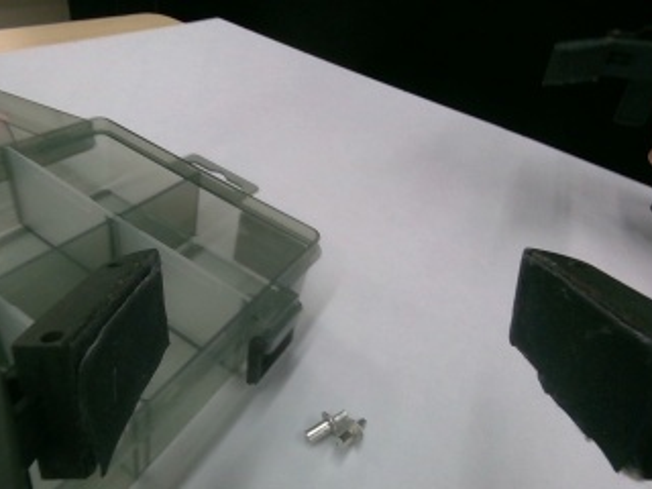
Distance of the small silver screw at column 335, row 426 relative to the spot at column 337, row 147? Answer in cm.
22.4 centimeters
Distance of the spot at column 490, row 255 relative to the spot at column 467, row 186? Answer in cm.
8.0 centimeters
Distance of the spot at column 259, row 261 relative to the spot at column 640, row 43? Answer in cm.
25.2 centimeters
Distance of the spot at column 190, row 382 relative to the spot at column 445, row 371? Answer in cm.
11.5 centimeters
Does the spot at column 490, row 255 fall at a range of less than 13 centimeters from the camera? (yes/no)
No
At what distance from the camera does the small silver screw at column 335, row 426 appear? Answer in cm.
15.4 centimeters
